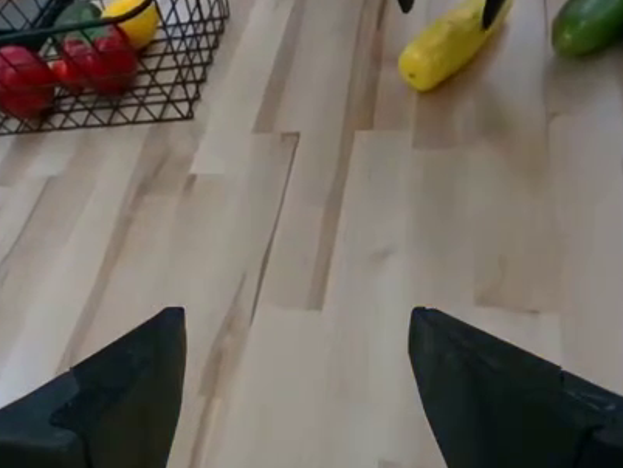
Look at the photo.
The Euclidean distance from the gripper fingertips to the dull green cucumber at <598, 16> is 37.2 cm.
